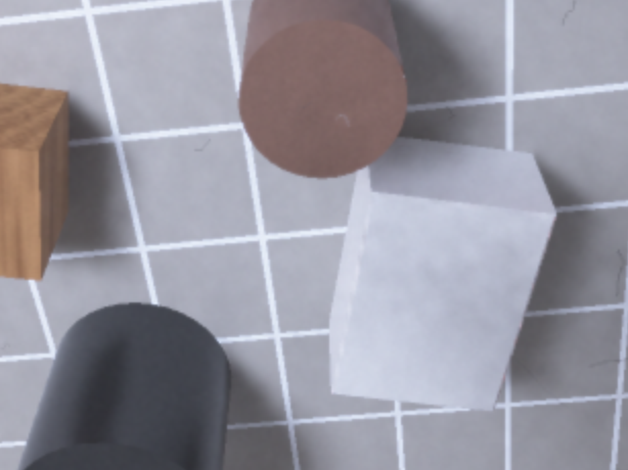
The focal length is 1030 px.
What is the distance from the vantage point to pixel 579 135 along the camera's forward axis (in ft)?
0.891

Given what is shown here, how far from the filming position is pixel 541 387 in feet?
1.029

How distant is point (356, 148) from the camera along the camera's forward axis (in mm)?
221

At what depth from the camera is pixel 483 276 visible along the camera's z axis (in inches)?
9.95

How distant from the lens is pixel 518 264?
0.251 metres

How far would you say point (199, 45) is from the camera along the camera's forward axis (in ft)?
0.848

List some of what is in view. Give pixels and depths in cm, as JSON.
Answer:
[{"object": "box", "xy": [436, 272], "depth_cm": 25.2}, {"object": "cylinder", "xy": [322, 68], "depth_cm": 21.2}]

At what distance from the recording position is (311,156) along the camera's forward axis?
8.74 inches
